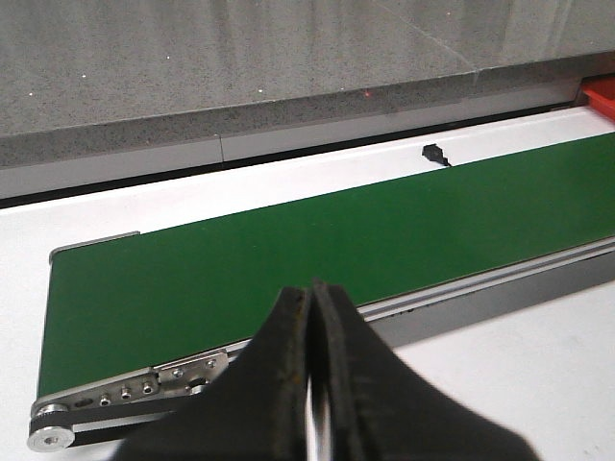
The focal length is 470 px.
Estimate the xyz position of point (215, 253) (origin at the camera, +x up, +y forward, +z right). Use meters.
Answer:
(-0.040, 0.432, -0.085)

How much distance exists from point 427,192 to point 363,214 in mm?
77

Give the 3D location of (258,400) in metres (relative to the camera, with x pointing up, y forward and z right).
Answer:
(-0.027, 0.068, -0.007)

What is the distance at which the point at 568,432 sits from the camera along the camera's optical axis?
0.369m

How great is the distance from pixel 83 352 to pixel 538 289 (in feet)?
1.317

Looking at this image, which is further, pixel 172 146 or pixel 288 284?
pixel 172 146

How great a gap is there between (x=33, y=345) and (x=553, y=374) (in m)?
0.467

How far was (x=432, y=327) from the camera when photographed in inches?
17.05

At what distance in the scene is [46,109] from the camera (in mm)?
591

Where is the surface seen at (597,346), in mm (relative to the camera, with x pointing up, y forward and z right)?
(-124, 429, 261)

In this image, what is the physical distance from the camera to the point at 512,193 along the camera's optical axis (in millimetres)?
491

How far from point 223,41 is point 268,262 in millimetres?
498

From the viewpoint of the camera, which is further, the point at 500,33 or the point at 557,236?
the point at 500,33

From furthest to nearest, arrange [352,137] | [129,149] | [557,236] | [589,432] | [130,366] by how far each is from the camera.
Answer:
1. [352,137]
2. [129,149]
3. [557,236]
4. [589,432]
5. [130,366]

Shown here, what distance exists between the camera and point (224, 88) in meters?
0.637

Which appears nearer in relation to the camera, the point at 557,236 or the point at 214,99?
the point at 557,236

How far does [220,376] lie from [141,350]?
30.8 cm

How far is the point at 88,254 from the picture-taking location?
43.0 cm

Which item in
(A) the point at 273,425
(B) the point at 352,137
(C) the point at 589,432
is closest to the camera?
(A) the point at 273,425

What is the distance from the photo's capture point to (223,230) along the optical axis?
457mm

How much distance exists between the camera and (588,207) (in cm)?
47.2

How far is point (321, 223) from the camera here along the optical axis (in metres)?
0.462

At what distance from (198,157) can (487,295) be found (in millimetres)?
404
